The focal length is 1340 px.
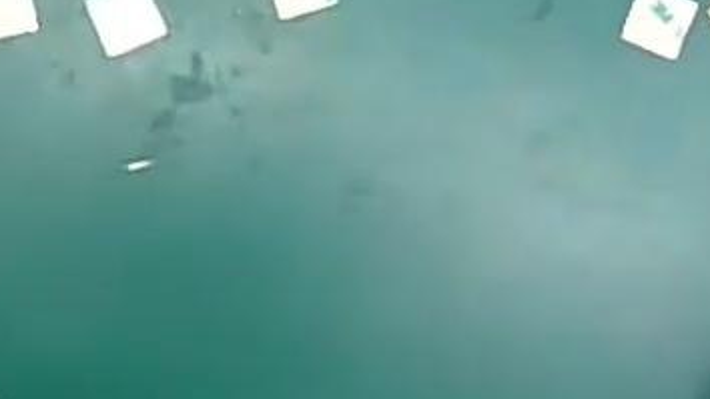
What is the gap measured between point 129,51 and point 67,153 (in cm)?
2.9

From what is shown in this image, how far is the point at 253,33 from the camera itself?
326 mm

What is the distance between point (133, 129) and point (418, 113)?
70mm

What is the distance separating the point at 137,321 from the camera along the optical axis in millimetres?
327

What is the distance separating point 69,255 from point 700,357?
0.162 metres

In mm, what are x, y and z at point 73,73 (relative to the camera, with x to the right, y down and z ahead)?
(-68, -30, 320)

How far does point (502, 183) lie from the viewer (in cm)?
33.5

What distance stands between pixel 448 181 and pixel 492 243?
2.0 centimetres

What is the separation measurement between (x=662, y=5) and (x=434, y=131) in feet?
0.215

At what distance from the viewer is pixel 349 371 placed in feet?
1.096

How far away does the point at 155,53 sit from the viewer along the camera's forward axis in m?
0.322

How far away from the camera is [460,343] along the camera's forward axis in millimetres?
340

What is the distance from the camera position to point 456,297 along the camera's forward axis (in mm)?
338

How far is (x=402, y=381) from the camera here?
33.7 cm

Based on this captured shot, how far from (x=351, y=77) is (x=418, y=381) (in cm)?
7.8

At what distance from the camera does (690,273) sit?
347 mm

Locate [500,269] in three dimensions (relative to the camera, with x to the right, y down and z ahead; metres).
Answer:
(0.036, 0.017, 0.339)

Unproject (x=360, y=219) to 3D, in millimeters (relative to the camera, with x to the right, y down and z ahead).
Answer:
(1, 5, 332)
